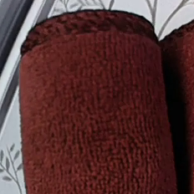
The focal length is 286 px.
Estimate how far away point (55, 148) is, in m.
0.071
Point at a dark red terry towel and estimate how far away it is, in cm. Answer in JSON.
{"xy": [101, 145], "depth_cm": 6.8}
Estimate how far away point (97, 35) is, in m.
0.071
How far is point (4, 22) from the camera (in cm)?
17.5
